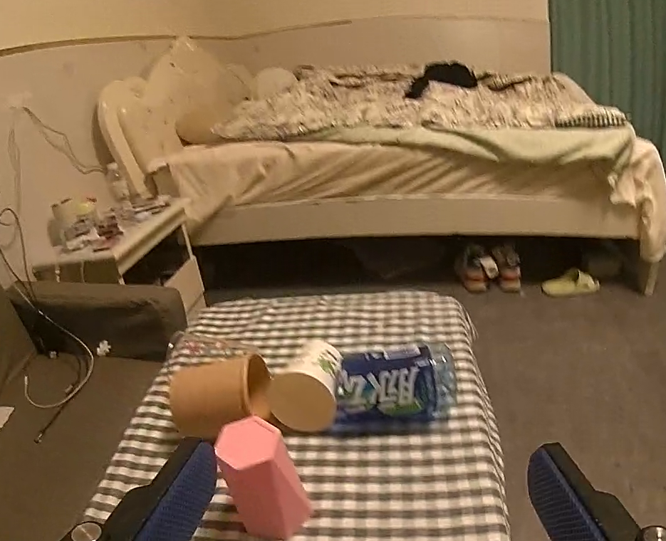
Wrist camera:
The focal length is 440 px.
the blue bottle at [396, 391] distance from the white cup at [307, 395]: 3.4 in
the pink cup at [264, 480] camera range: 11.4 in
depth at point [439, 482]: 13.7 in
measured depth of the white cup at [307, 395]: 16.2 in
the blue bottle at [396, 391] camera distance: 15.6 in
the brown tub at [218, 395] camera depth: 15.3 in
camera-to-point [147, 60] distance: 71.4 in
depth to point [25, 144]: 45.1 in
